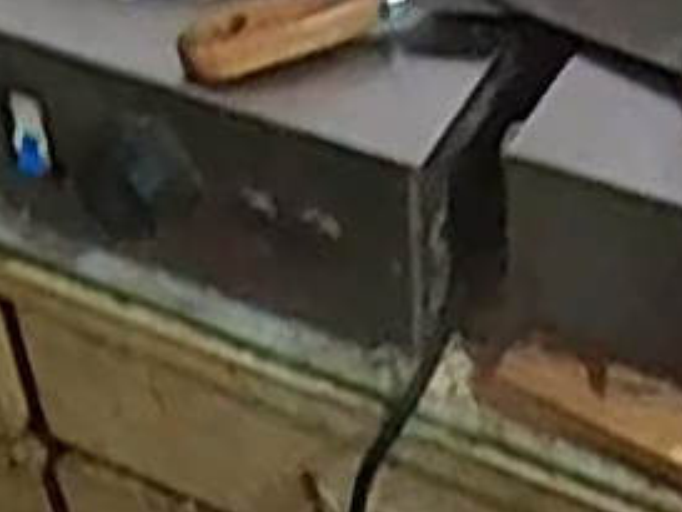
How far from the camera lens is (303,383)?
781 mm

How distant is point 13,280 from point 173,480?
145 millimetres

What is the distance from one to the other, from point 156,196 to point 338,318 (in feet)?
0.310

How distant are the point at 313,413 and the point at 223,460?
8.4cm

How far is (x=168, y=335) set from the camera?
0.798 meters

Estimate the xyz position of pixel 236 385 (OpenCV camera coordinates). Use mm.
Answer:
(-48, 59, 804)

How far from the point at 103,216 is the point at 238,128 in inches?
3.63

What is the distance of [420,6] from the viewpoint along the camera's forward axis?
2.324ft

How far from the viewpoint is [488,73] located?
69.0 cm

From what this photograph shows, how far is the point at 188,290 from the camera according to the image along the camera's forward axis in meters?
0.795

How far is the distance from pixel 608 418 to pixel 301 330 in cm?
13.8

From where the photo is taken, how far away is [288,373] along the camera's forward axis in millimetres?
778

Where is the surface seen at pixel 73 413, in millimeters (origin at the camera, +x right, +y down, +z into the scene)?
(-136, 80, 898)

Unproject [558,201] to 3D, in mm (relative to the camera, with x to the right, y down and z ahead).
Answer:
(85, -22, 694)

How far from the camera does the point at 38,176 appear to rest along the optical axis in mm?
789

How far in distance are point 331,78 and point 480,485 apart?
0.183 meters

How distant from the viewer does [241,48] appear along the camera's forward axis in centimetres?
69.9

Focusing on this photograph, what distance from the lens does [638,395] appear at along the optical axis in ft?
2.325
